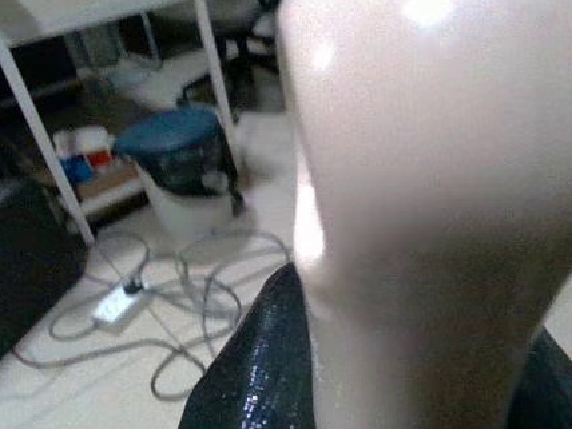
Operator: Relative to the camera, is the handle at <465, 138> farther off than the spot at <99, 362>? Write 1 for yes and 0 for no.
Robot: 0
